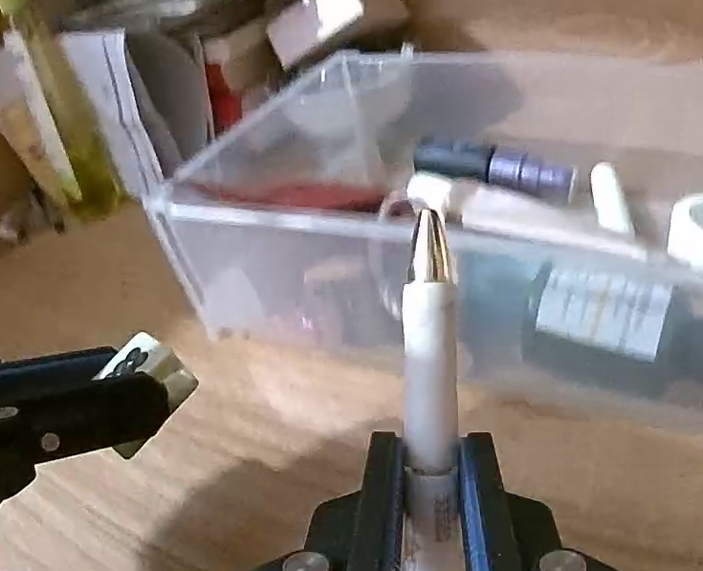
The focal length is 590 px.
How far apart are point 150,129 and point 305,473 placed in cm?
25.6

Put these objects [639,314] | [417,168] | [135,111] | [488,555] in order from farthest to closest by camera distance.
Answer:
[135,111] → [417,168] → [639,314] → [488,555]

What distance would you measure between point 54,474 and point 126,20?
0.285 meters

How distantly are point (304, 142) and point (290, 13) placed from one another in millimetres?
116

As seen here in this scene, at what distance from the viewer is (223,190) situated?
0.869ft

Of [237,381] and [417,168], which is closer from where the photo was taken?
[237,381]

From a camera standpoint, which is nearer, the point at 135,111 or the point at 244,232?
the point at 244,232

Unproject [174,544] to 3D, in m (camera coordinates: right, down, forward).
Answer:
(-0.067, 0.094, 0.195)

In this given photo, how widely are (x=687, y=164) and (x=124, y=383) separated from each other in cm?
27.3

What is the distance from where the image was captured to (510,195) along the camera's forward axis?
0.273 metres

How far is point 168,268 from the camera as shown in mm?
344

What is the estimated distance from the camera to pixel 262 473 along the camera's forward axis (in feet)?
0.700

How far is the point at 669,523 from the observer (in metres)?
0.156

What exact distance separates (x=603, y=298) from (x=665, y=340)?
0.024m

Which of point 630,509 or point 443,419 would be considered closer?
point 443,419

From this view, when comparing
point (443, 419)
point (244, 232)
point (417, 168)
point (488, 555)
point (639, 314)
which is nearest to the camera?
point (488, 555)

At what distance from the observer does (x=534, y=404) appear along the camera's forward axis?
207 millimetres

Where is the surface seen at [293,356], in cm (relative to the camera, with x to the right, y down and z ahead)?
(-2.6, 3.1, 26.0)

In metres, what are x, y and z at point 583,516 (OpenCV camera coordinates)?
(0.073, 0.074, 0.167)

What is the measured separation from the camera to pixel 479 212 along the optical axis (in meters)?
0.271

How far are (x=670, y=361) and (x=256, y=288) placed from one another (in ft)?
0.527

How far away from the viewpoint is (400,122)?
0.340 meters

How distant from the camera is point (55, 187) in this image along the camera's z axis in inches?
17.04
